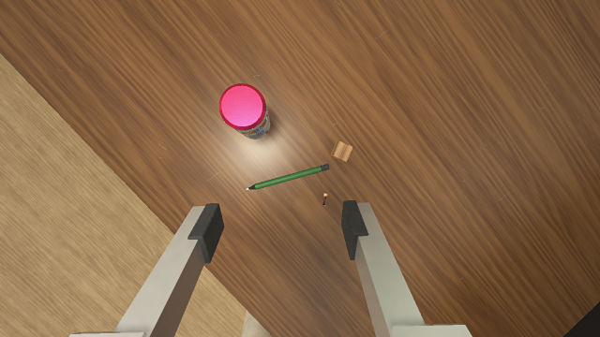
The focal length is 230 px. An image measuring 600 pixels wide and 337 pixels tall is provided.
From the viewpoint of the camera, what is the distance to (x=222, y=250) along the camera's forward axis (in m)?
0.392

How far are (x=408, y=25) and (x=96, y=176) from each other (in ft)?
4.167

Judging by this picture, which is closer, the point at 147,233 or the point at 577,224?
the point at 577,224

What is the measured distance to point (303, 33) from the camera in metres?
0.388

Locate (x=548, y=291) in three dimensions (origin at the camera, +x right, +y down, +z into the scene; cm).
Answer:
(50.1, 24.8, 45.7)

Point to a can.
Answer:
(245, 110)

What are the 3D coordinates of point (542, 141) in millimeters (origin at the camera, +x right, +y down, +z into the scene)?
(470, -52, 440)

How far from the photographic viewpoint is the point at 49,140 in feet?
3.183

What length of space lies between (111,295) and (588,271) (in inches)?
62.53

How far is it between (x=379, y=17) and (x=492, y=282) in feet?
1.791

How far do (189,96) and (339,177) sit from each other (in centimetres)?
28.9

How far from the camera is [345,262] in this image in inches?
16.30

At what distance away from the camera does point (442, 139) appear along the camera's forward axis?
0.420 metres

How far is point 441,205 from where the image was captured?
0.426 meters

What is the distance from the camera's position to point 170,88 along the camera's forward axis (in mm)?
372

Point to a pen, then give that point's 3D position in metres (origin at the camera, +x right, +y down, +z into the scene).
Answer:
(290,177), at (-0.017, 0.015, 0.386)

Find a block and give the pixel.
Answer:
[341,151]

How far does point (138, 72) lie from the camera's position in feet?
1.201

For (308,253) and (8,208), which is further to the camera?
(8,208)

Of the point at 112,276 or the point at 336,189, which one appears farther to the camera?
the point at 112,276
